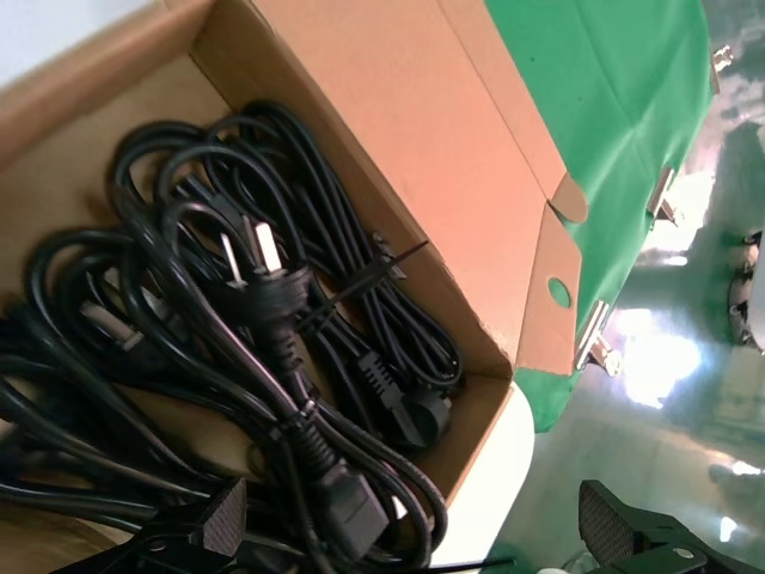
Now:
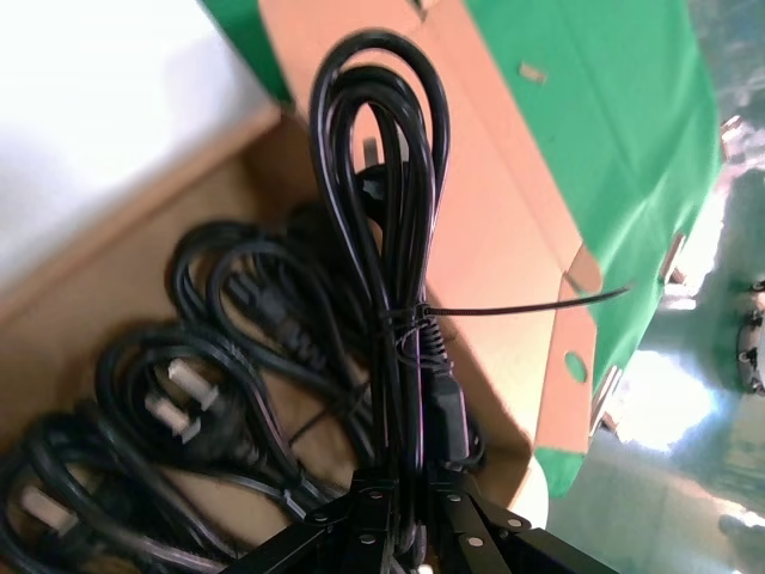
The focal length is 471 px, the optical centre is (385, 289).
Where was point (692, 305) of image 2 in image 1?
[683, 261]
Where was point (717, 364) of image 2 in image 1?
[708, 318]
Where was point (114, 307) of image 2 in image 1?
[44, 212]
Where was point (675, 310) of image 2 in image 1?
[667, 266]
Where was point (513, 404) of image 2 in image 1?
[491, 324]
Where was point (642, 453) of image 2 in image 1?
[634, 408]
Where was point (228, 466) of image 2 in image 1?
[181, 382]
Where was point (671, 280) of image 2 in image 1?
[660, 213]
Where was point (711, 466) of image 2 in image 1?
[702, 419]
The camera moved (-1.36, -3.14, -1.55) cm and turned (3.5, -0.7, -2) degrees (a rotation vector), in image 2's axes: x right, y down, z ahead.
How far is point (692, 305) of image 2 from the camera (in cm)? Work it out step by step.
In image 1: (683, 261)
Lens distortion: small
Without the rotation = (683, 261) rotated by (-3.5, 0.7, 2) degrees = (691, 300)
Shift in y = 300 - 305 = -5 px, too small to triangulate
Depth by eye ~ 247.1 cm
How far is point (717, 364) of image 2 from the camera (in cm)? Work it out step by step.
In image 1: (708, 318)
Lens distortion: small
Without the rotation = (708, 318) rotated by (-3.5, 0.7, 2) degrees = (717, 359)
Shift in y = 359 - 364 = -5 px, too small to triangulate
Depth by eye ~ 266.8 cm
